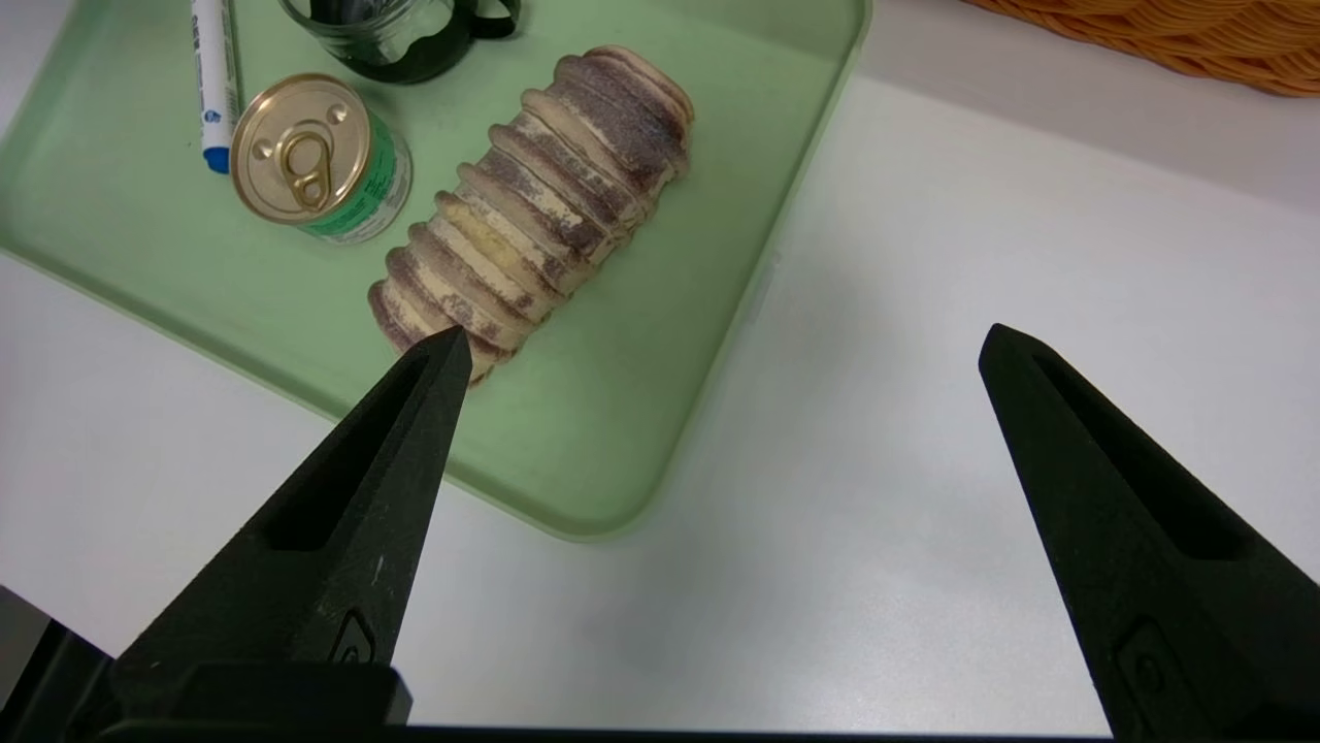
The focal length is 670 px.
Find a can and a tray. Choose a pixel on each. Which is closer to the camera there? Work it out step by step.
Can: pixel (318, 156), depth ≈ 27.9 cm
Tray: pixel (126, 220), depth ≈ 33.1 cm
Compare the depths: 27.9 < 33.1
Answer: can
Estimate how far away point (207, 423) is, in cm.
30.9
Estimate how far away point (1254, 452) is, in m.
0.237
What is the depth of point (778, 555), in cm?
25.9
